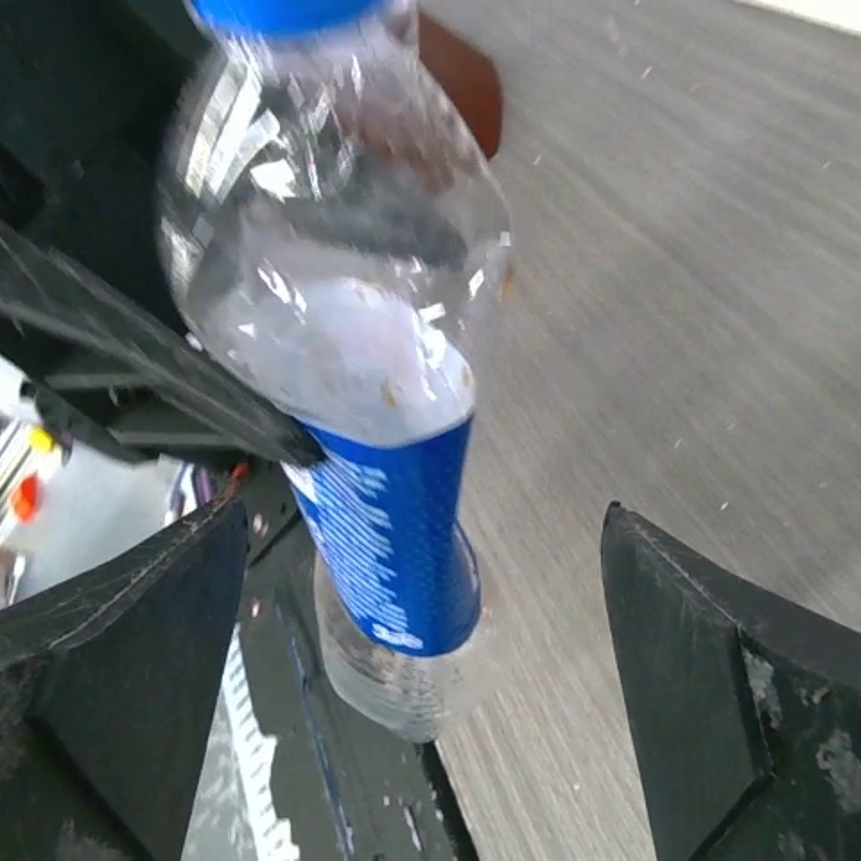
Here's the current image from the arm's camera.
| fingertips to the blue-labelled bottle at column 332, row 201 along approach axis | 2.8 centimeters |
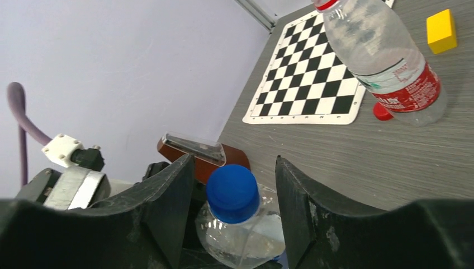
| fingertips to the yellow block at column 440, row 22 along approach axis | 24.3 centimeters |
